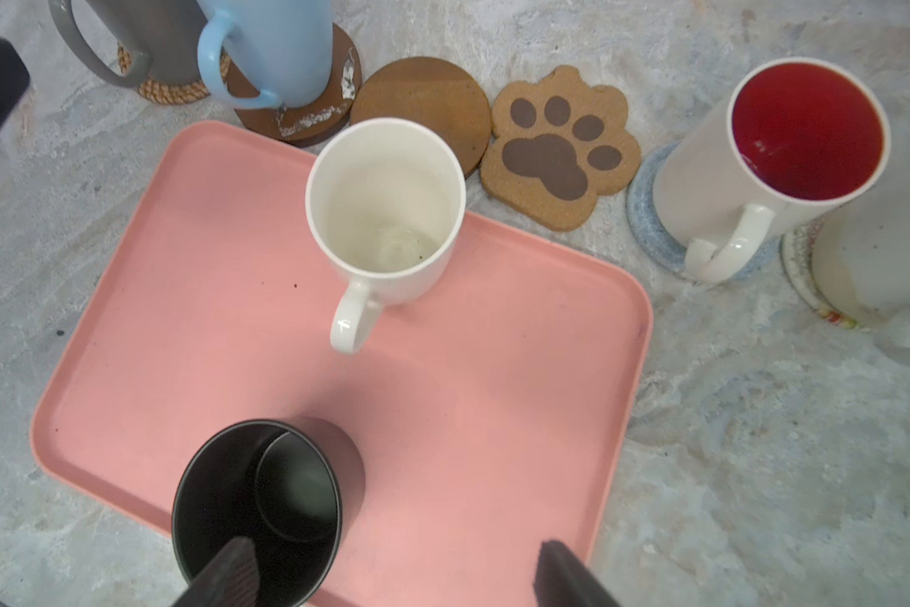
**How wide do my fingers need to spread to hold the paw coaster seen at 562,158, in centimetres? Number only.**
11.6

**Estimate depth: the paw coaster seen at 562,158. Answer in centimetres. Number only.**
31.9

